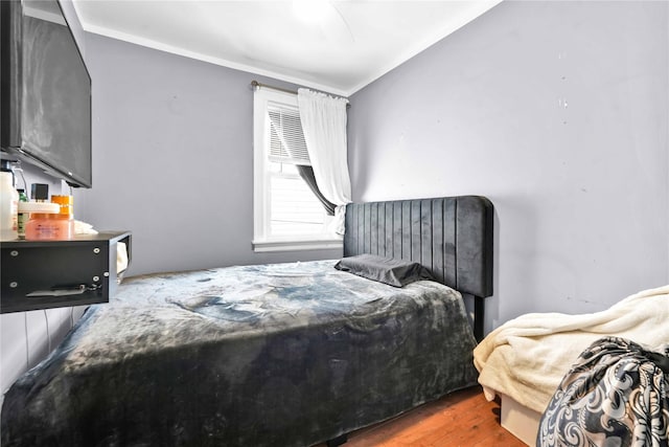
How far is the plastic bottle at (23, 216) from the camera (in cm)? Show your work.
Endpoints: (22, 188), (22, 238)
Actual size ~ 14.7 cm
Size in pixels = 238 - 188 = 50 px
Focal length ~ 280 px
Depth = focal length * actual size / size in pixels = 280 * 14.7 / 50 = 82.3 cm
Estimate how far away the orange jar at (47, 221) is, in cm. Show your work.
Endpoints: (25, 224), (74, 224)
Actual size ~ 14.4 cm
Size in pixels = 74 - 25 = 49 px
Depth = focal length * actual size / size in pixels = 280 * 14.4 / 49 = 82.3 cm
